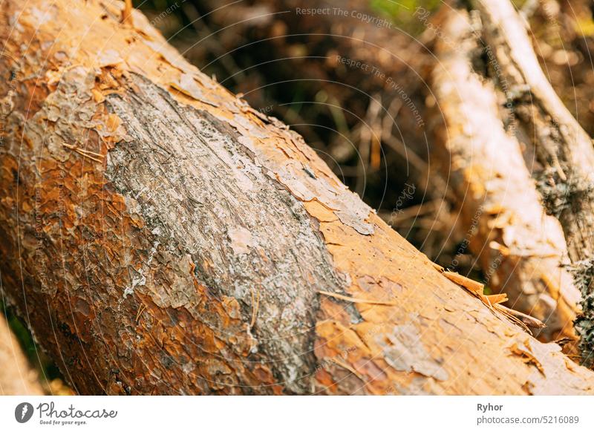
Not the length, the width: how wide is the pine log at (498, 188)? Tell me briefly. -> Around 9.4cm across.
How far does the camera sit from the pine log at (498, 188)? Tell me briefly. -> Estimated at 82.8cm.
